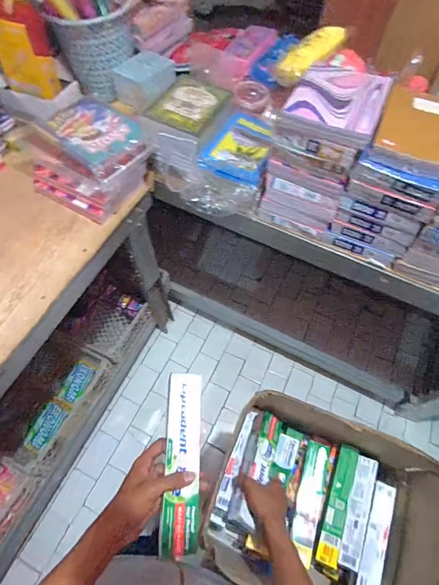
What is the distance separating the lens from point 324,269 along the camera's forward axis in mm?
1531

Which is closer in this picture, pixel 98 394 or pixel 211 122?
pixel 211 122

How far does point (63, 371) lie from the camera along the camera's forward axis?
48.93 inches

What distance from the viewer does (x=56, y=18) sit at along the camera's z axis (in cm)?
81.4

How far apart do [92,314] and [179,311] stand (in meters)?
0.382

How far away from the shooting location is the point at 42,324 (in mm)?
689

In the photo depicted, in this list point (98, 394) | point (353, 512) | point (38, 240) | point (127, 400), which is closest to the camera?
point (353, 512)

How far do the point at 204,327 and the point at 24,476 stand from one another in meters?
0.819

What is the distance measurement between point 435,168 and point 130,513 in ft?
2.276

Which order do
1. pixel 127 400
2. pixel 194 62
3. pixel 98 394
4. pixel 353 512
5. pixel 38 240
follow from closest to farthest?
pixel 353 512 → pixel 38 240 → pixel 194 62 → pixel 98 394 → pixel 127 400

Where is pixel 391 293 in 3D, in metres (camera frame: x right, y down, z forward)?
(0.706, 0.005, 1.381)

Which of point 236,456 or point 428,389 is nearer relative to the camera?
point 236,456

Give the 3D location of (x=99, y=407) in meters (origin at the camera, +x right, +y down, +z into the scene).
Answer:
(-0.442, 0.422, 1.236)

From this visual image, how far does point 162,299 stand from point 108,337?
275 millimetres

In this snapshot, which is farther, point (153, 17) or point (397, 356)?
point (397, 356)

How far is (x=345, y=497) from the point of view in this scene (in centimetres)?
68.7

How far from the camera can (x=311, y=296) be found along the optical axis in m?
1.581

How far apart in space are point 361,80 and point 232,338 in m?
1.057

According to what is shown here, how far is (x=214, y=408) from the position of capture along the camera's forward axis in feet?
4.534

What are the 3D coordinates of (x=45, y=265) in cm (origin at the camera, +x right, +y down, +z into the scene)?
(-37.8, -6.0, 73.3)

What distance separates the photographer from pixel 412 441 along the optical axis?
1.296 metres

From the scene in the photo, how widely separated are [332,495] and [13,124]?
1164 millimetres

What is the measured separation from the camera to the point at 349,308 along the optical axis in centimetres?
150.1
